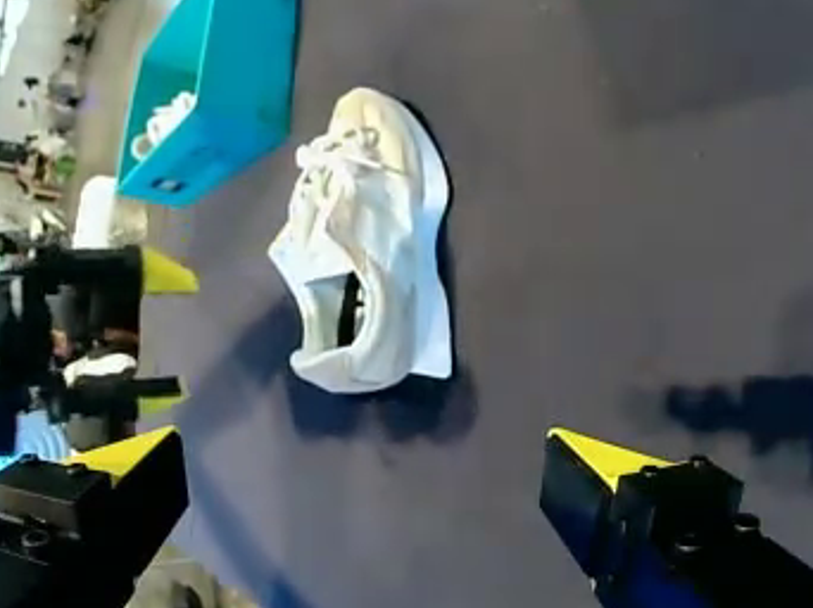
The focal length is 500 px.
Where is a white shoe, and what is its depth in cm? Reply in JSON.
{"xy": [357, 243], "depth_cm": 37.0}
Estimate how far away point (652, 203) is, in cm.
29.2
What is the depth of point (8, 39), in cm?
589.2
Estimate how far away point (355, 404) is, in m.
0.478
